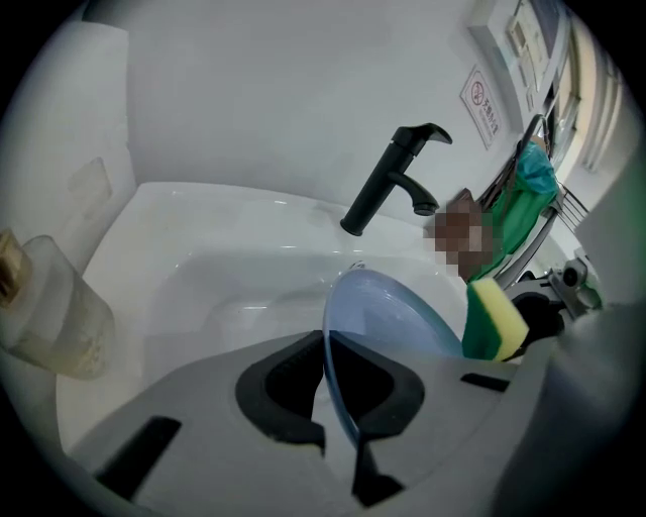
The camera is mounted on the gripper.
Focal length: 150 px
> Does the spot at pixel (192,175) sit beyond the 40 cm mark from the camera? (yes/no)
No.
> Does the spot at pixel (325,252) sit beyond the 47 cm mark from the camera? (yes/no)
No.
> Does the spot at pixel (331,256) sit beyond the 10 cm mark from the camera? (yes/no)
Yes.
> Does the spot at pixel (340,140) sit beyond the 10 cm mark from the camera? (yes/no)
Yes.
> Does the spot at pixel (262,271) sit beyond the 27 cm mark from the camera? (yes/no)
No.
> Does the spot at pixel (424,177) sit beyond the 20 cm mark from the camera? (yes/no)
Yes.
